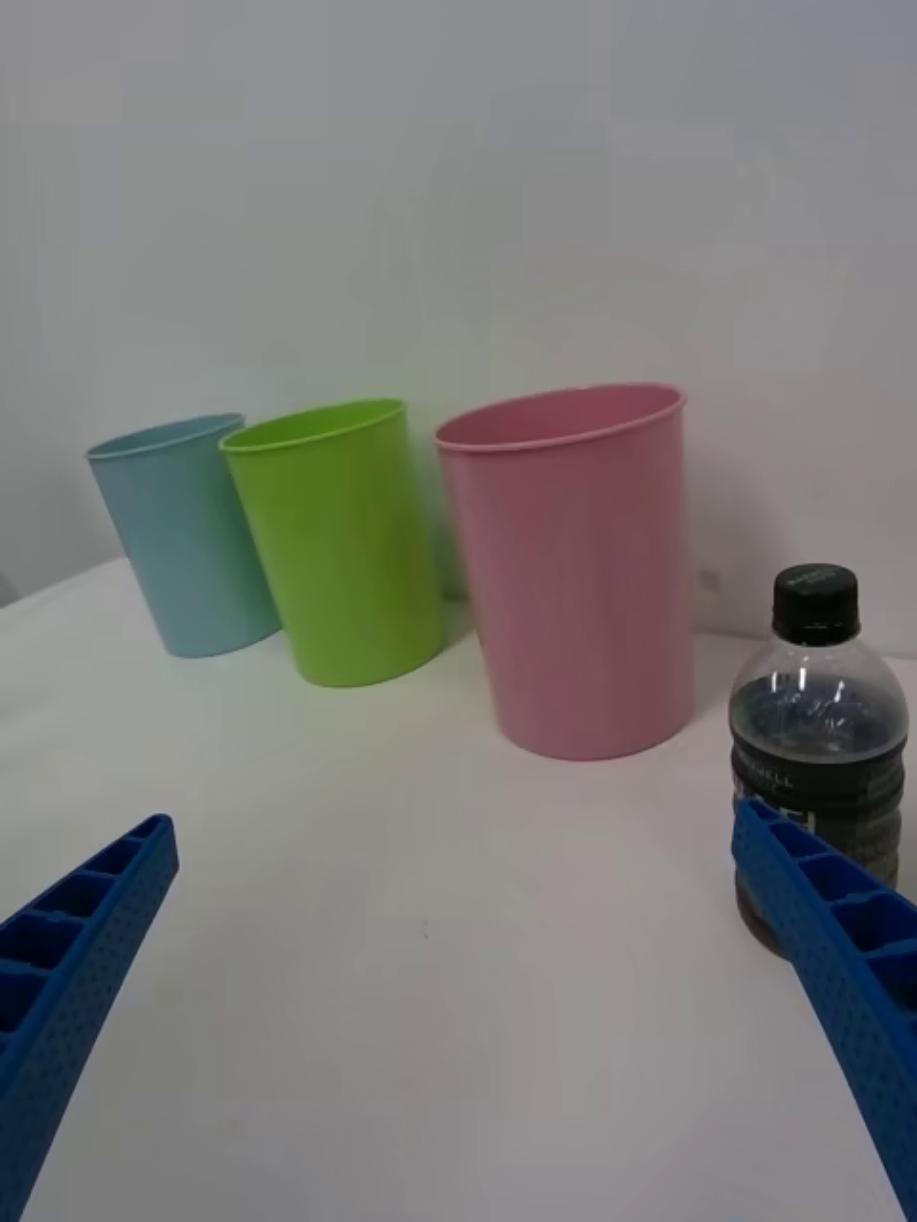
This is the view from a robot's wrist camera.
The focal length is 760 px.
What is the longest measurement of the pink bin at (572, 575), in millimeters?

It's 265 mm long.

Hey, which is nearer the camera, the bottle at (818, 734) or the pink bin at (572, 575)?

The bottle, by the look of it.

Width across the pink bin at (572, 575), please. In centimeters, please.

Something like 14 cm.

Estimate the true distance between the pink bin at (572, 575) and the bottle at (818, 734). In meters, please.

0.19 m or so.

